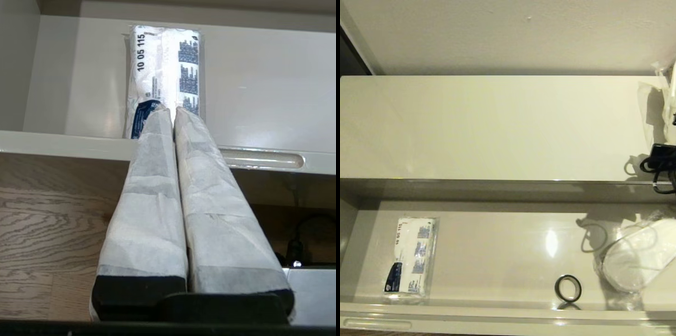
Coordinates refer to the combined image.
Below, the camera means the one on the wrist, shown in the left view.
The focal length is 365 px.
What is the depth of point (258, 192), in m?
0.39
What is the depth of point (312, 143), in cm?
52.6
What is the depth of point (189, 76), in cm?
51.1
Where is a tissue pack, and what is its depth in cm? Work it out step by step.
Location: (163, 73)
Endpoints: (129, 81), (199, 85)
Span in the image = sqrt((199 - 129)**2 + (85 - 81)**2) = 70 px
Real span ~ 9.8 cm
Distance = focal length * real span / span in the image = 365 * 9.8 / 70 = 51.1 cm
